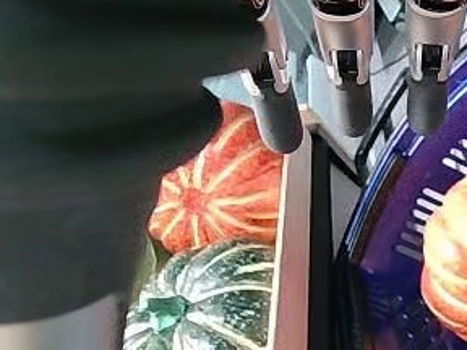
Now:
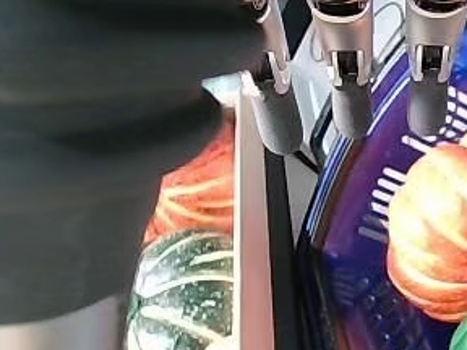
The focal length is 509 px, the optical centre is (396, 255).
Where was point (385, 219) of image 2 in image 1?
[421, 239]
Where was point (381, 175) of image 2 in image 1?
[421, 195]
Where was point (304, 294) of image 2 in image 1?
[338, 308]
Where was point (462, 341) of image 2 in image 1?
out of view
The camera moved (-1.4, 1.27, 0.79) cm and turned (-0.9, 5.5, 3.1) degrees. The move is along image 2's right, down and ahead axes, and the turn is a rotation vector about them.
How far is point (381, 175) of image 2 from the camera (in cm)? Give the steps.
Match in image 1: (421, 195)
Lens distortion: small
Without the rotation = (421, 195) rotated by (0.9, -5.5, -3.1) degrees = (369, 187)
Shift in x = 369 - 381 = -12 px
Pixels from centre = 369 - 396 = -27 px
Depth = (focal length · move right - pixels from centre · move ahead) / shift = (509 · (-1.4) - (-27) · 0.79) / (-12) = (-712.6 - (-21.33)) / (-12) = -691.27 / (-12) = 57.6 cm
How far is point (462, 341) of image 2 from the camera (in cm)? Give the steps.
Match in image 1: out of view, so can't triangulate
Estimated depth ≈ 49.2 cm
